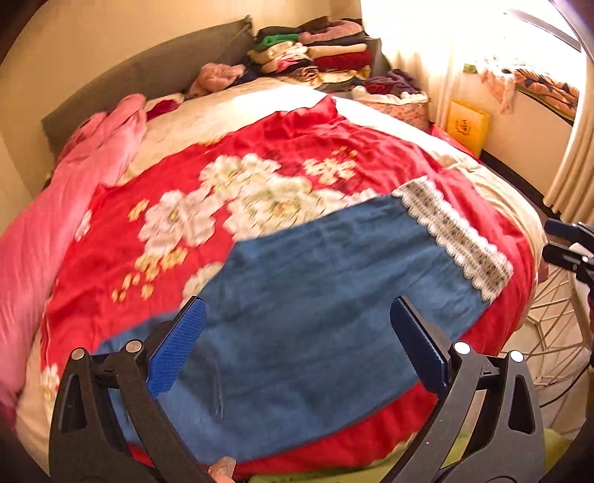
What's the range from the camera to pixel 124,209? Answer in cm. 39.7 cm
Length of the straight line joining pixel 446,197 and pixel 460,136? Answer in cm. 137.6 cm
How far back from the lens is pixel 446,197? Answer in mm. 311 mm
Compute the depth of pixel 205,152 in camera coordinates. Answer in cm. 47.8 cm
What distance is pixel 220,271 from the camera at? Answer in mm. 253 mm
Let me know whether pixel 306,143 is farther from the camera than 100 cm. nope
